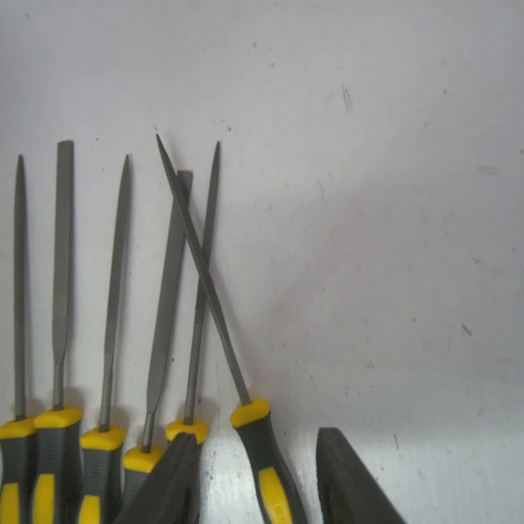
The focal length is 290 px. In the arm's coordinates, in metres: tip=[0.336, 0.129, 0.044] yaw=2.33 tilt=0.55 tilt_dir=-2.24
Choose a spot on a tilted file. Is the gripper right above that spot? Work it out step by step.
Tilted file: at (270, 453)
Where the gripper would land: (252, 407)
Error right in the picture ≈ 0.007 m
Error up in the picture ≈ -0.016 m
Picture right, in the arm's axes = (cos(yaw), sin(yaw)) = (cos(2.33), sin(2.33)) = (-0.688, 0.725)
Picture up, in the arm's axes = (-sin(yaw), cos(yaw)) = (-0.725, -0.688)
Move = error right × picture right + error up × picture up = 0.007 × (-0.688, 0.725) + (-0.016) × (-0.725, -0.688) = (0.007, 0.016) m
New position = tip + move = (0.336, 0.129) + (0.007, 0.016) = (0.343, 0.145) m
Distance to move = √(0.007² + 0.016²) = 0.017 m
Lined up (within 0.02 m)? 0.017 < 0.02, so yes
